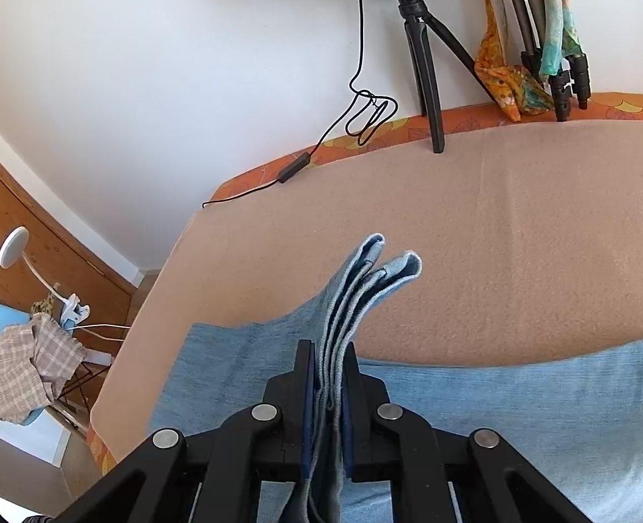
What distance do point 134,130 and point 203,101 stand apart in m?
0.268

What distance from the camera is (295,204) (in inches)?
16.89

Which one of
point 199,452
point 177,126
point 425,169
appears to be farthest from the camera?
point 177,126

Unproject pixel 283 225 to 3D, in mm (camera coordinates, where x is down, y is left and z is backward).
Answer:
(-46, 49, -405)

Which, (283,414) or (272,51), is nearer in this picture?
(283,414)

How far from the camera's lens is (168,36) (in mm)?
408

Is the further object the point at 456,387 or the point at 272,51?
the point at 272,51

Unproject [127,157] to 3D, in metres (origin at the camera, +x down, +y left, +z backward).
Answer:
(-0.299, 0.550, -0.744)

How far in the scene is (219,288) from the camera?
15.01 inches

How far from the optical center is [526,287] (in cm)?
19.2

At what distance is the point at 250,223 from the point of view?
459 millimetres

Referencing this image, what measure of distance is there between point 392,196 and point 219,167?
47.8cm

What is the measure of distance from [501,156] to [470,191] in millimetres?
64

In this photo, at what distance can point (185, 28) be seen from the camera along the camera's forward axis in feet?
1.284

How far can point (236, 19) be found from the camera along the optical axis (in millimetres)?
367

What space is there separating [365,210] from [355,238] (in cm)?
4.3

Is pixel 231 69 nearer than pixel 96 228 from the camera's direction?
Yes

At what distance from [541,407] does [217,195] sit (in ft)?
2.180

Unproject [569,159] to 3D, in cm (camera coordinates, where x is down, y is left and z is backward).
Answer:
(-10.4, -25.0, -23.3)

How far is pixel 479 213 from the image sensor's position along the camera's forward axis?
25.8cm

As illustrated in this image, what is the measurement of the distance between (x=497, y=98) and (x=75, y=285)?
1.773m

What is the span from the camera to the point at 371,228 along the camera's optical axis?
31.7 cm

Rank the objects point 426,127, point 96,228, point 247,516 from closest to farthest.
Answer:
1. point 247,516
2. point 426,127
3. point 96,228
